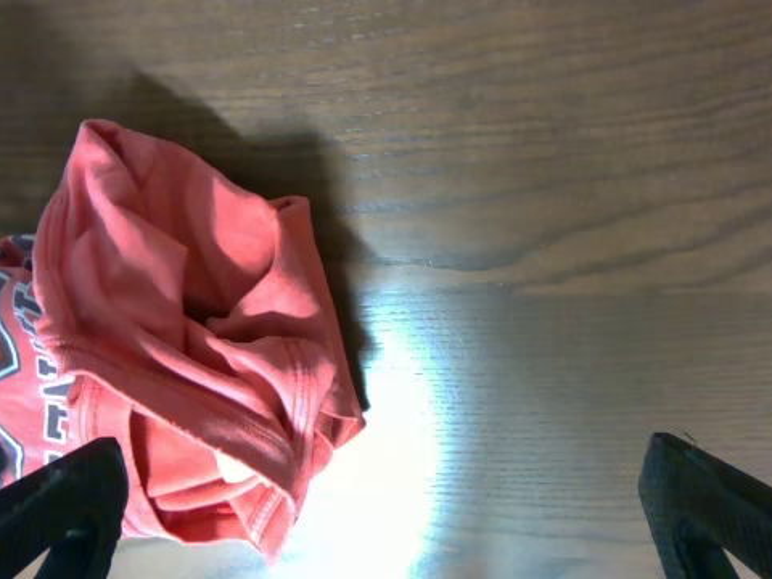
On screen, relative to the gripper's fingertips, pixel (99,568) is lower.
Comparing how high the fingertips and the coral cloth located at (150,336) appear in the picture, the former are lower.
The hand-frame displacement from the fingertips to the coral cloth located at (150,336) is 10.5cm left, 4.8cm down and 13.3cm forward.
